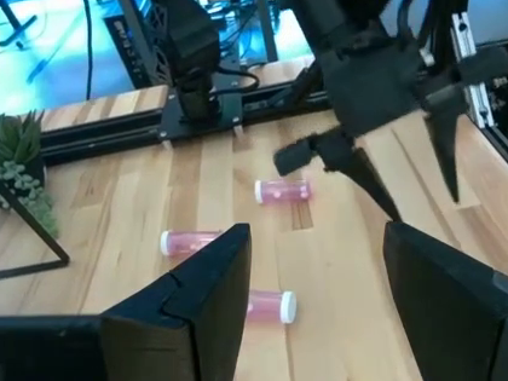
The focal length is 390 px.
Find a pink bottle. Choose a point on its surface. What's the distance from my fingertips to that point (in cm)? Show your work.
Where the fingertips would meet: at (317, 240), depth ~ 11.0 cm
Pink bottle: at (275, 191), depth ~ 45.3 cm
Ahead = object depth - fingertip depth = 45.3 - 11.0 = 34.3 cm
Right of the fingertips ~ -1.7 cm
Down from the fingertips ~ 0.4 cm
Total distance = sqrt(ahead**2 + right**2 + down**2) = sqrt(34.3**2 + (-1.7)**2 + 0.4**2) = 34.3 cm
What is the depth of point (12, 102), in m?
2.699
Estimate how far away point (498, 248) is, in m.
0.367
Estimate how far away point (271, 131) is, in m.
0.566
